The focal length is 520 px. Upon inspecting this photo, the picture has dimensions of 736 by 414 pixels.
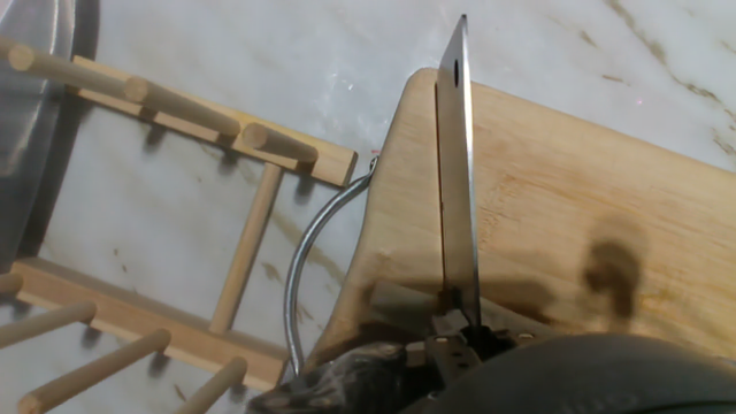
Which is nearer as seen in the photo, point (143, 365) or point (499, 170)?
point (499, 170)

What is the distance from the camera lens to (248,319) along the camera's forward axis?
0.946ft

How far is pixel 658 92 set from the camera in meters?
0.278

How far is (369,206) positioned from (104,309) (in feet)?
0.493

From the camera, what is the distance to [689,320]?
26.0 centimetres

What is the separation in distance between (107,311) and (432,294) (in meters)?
0.171

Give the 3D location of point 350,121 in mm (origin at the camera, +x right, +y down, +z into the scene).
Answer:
(-14, -49, 284)

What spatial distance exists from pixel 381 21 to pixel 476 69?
0.058 m

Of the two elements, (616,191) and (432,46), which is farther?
(432,46)

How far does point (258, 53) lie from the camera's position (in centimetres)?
28.6

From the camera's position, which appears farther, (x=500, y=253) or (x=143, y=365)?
(x=143, y=365)

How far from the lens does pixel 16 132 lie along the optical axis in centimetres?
25.7

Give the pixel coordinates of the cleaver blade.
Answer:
(457,173)

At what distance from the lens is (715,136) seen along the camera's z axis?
27.7 centimetres

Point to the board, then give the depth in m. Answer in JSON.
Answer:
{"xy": [575, 207], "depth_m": 0.261}

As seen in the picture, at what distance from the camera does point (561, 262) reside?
0.263m

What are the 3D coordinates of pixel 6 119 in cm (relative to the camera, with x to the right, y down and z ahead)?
(-17.9, -4.4, 25.3)

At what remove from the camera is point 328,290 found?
0.938 feet
